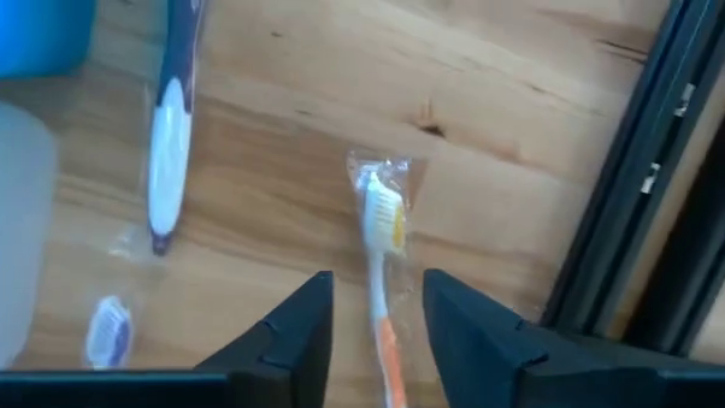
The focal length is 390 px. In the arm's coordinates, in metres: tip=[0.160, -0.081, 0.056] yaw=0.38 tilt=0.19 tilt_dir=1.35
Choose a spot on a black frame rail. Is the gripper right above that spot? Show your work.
Black frame rail: pixel (629, 181)
Where the gripper would land: (352, 222)
Gap right in the image ≈ 0.136 m
Gap up in the image ≈ 0.020 m
Image right, in the arm's axes = (cos(yaw), sin(yaw)) = (cos(0.38), sin(0.38)) = (0.929, 0.371)
Image up, in the arm's axes = (-sin(yaw), cos(yaw)) = (-0.371, 0.929)
Move = gap right * image right + gap up * image up = 0.136 * (0.929, 0.371) + 0.020 * (-0.371, 0.929) = (0.119, 0.069) m
New position = tip + move = (0.160, -0.081) + (0.119, 0.069) = (0.279, -0.012) m
Distance to move = sqrt(0.119^2 + 0.069^2) = 0.138 m
Lined up (within 0.02 m)? 0.138 >= 0.02, so no
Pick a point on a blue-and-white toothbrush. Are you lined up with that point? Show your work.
Blue-and-white toothbrush: pixel (171, 143)
Where the gripper would land: (352, 222)
Gap right in the image ≈ -0.074 m
Gap up in the image ≈ 0.037 m
Image right, in the arm's axes = (cos(yaw), sin(yaw)) = (cos(0.38), sin(0.38)) = (0.929, 0.371)
Image up, in the arm's axes = (-sin(yaw), cos(yaw)) = (-0.371, 0.929)
Move = gap right * image right + gap up * image up = -0.074 * (0.929, 0.371) + 0.037 * (-0.371, 0.929) = (-0.082, 0.007) m
New position = tip + move = (0.160, -0.081) + (-0.082, 0.007) = (0.078, -0.074) m
Distance to move = sqrt((-0.082)^2 + 0.007^2) = 0.082 m
Lined up (within 0.02 m)? 0.082 >= 0.02, so no
